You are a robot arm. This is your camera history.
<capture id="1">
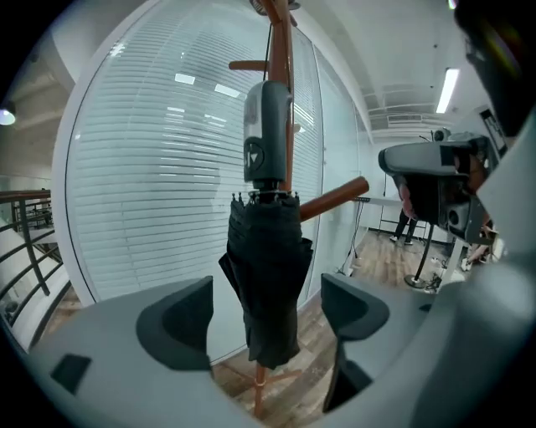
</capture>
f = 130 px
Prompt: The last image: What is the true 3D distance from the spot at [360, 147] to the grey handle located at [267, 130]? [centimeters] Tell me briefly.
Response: The distance is about 206.4 centimetres.

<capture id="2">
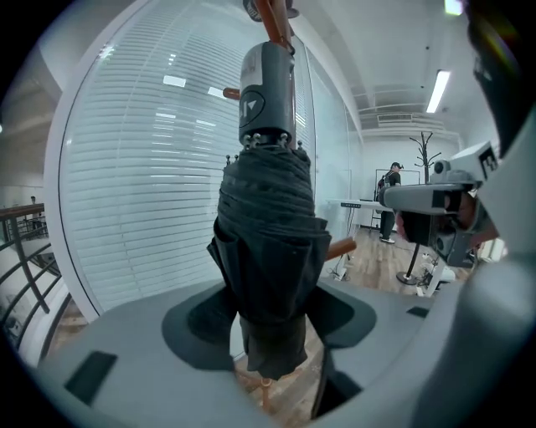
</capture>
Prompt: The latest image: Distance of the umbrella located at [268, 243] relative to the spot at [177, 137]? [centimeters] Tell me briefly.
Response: Just about 37.2 centimetres.

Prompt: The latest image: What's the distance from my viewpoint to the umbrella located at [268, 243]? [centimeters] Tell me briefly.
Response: Maybe 5.7 centimetres.

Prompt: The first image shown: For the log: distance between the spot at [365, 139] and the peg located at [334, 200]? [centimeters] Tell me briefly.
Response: Around 263.9 centimetres.

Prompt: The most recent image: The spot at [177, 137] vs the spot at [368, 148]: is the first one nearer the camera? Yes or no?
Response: Yes

